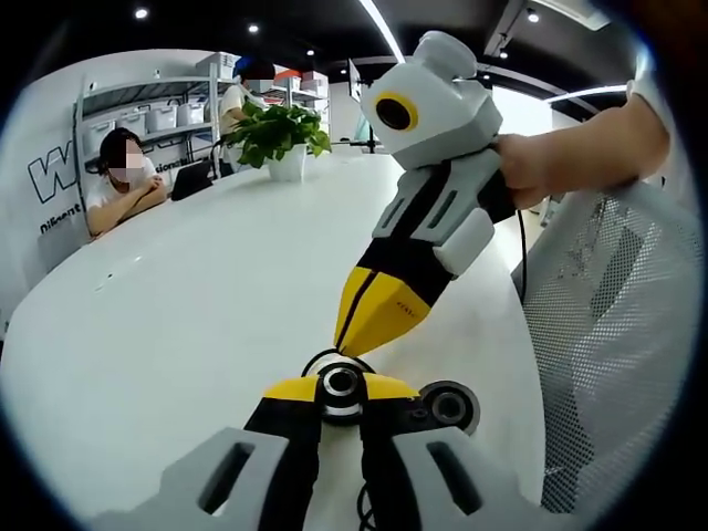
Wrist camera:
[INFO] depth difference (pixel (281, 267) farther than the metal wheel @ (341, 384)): 140 millimetres
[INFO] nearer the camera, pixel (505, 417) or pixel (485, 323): Pixel (505, 417)
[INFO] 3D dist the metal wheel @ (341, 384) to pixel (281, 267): 174 millimetres
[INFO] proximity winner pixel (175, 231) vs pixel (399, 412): Pixel (399, 412)
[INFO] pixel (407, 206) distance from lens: 140 millimetres
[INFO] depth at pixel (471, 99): 87 millimetres
